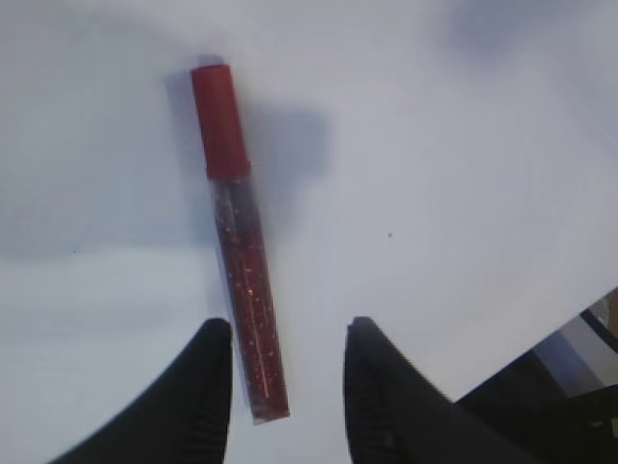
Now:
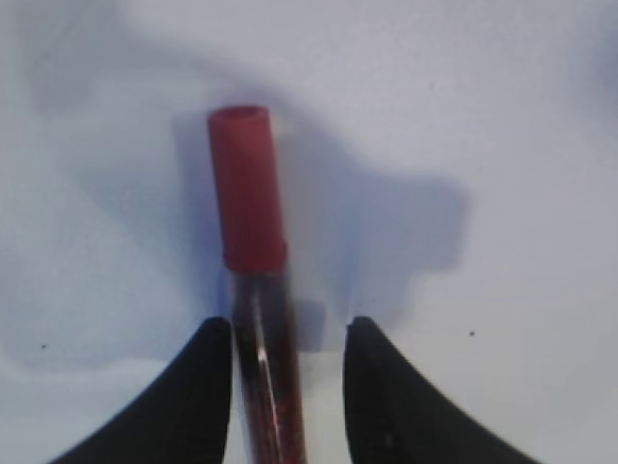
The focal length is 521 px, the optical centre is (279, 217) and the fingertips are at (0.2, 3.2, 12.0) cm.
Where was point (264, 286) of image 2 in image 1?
[234, 190]
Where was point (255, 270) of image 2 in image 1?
[229, 178]
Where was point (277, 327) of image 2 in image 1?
[246, 221]
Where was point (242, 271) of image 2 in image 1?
[220, 179]
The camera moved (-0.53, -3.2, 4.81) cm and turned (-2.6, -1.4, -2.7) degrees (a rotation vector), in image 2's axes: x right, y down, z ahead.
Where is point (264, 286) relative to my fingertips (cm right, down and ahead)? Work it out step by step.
In image 1: (234, 190)
Lens distortion: small
Corrected for the turn = (234, 190) rotated by (2.6, 1.4, 2.7) degrees = (249, 165)
Parallax in y = 165 − 286 = -121 px
Pixels from centre = 165 − 217 = -52 px
Depth = (focal length × move down − pixels from centre × move ahead) ÷ parallax = (521 × (-3.2) − (-52) × 4.81) ÷ (-121) = (-1667.2 − (-250.12)) ÷ (-121) = -1417.08 ÷ (-121) = 11.7 cm
Right of the camera = (x − centre x) × depth ÷ focal length = (264 − 279) × 11.7 ÷ 521 = -0.3 cm
Down from the camera = (y − centre y) × depth ÷ focal length = (286 − 217) × 11.7 ÷ 521 = 1.5 cm
Offset = (right, down, depth) − fingertips = (-0.3, 1.5, 11.7) − (0.2, 3.2, 12.0) = (-0.5, -1.7, -0.3) cm
Is that point where the fingertips would close? maybe
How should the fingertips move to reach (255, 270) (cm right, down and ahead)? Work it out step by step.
In image 1: (229, 178)
Lens distortion: small
Corrected for the turn = (229, 178) rotated by (2.6, 1.4, 2.7) degrees = (244, 152)
Parallax in y = 152 − 270 = -118 px
Pixels from centre = 152 − 217 = -65 px
Depth = (focal length × move down − pixels from centre × move ahead) ÷ parallax = (521 × (-3.2) − (-65) × 4.81) ÷ (-118) = (-1667.2 − (-312.65)) ÷ (-118) = -1354.55 ÷ (-118) = 11.5 cm
Right of the camera = (x − centre x) × depth ÷ focal length = (255 − 279) × 11.5 ÷ 521 = -0.5 cm
Down from the camera = (y − centre y) × depth ÷ focal length = (270 − 217) × 11.5 ÷ 521 = 1.2 cm
Offset = (right, down, depth) − fingertips = (-0.5, 1.2, 11.5) − (0.2, 3.2, 12.0) = (-0.7, -2.0, -0.5) cm
Is that point where the fingertips would close? no
